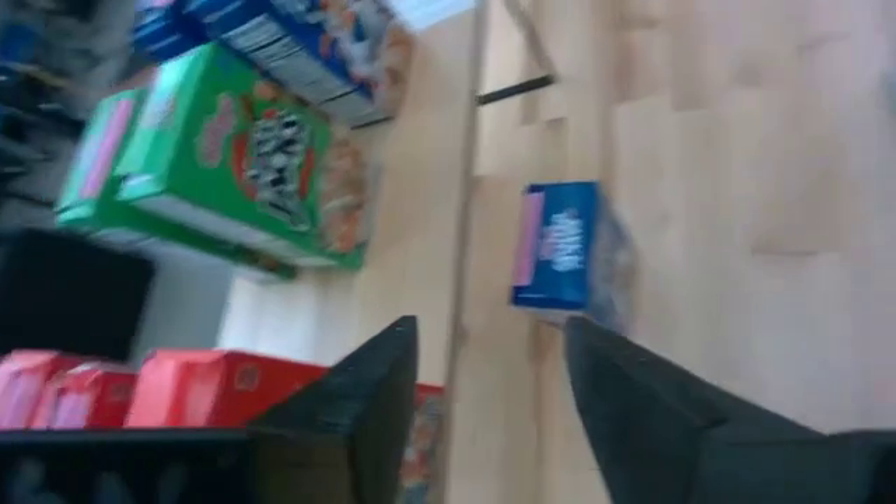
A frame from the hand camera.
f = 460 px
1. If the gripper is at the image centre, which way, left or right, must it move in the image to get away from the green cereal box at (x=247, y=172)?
right
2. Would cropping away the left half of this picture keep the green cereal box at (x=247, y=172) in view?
no
